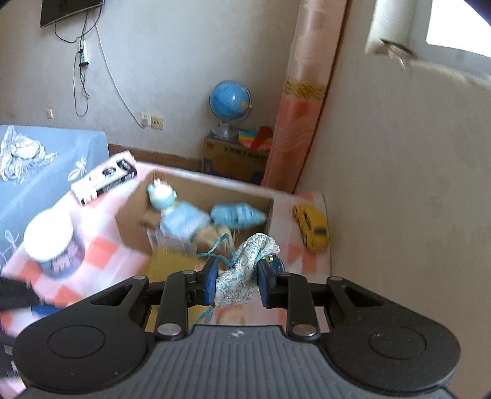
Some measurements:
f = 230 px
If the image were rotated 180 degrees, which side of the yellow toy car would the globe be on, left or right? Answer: Right.
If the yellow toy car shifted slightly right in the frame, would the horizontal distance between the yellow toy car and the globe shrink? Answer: No.
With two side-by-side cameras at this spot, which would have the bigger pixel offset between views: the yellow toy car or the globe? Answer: The yellow toy car.
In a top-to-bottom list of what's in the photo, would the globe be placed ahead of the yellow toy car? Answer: Yes.
